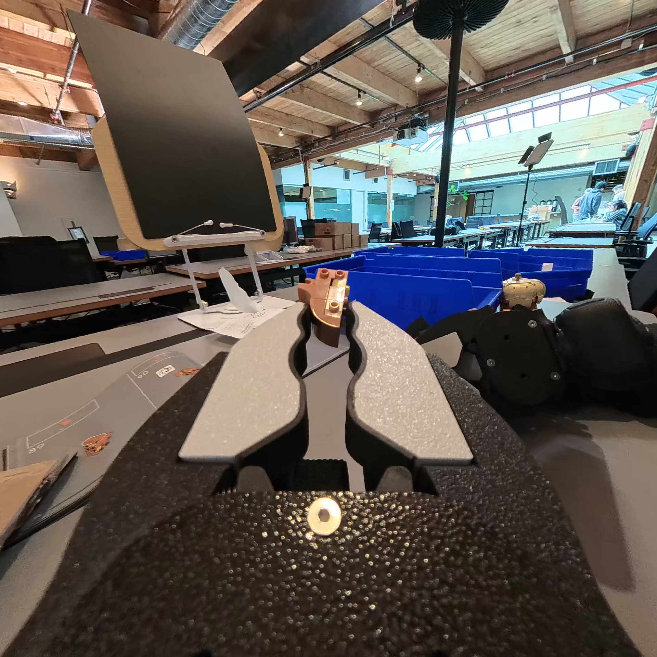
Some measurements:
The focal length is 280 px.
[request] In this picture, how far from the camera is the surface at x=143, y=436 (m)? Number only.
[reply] 0.066
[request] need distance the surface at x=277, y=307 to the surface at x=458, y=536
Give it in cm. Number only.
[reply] 60.5
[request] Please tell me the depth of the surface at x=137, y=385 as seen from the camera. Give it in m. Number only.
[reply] 0.279
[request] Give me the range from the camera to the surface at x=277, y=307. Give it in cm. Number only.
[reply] 62.9
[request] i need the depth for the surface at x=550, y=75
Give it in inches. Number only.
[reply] 166.4
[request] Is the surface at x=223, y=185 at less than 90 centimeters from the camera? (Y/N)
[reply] Y
